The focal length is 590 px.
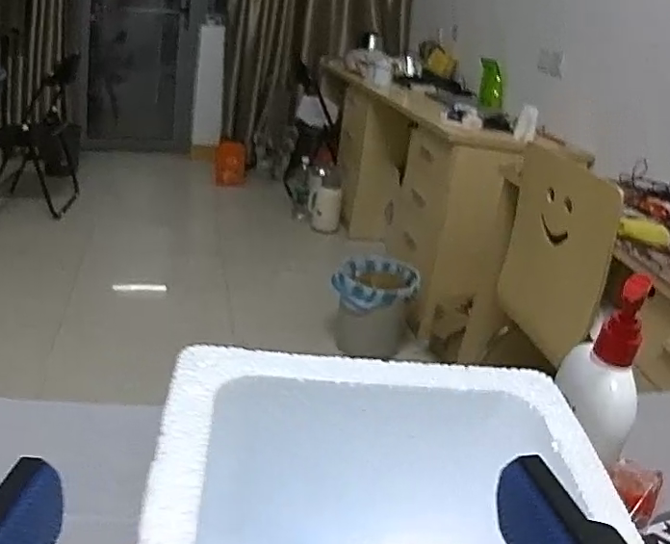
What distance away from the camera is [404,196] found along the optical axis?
7.093ft

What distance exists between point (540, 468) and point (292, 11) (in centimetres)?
363.3

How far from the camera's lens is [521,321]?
1364mm

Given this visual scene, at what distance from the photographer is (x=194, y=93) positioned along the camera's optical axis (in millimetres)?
3531

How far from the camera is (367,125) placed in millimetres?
2527

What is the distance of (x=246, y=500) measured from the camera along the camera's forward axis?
256mm

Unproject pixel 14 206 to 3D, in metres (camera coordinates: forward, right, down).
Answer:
(2.603, -1.562, -0.337)

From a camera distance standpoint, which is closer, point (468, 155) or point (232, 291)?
point (468, 155)

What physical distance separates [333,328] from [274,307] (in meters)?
0.231

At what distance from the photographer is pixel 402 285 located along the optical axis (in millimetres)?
1866

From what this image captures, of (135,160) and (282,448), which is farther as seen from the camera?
(135,160)

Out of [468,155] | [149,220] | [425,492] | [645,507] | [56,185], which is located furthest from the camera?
[56,185]

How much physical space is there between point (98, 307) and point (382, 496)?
72.92 inches

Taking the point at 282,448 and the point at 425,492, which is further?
the point at 425,492

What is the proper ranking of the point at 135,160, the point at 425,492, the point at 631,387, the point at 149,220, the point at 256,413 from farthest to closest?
the point at 135,160 > the point at 149,220 > the point at 631,387 > the point at 425,492 > the point at 256,413

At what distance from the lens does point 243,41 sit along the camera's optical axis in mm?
3352

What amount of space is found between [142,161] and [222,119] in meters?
0.561

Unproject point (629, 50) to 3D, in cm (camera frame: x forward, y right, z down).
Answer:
(168.3, 97.7, -72.7)

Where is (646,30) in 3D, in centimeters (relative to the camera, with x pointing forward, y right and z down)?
(158.5, 100.0, -76.5)

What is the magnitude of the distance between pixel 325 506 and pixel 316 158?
110.59 inches

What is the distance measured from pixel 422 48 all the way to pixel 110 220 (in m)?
1.829

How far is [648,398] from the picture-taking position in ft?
1.820

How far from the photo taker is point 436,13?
311.8cm
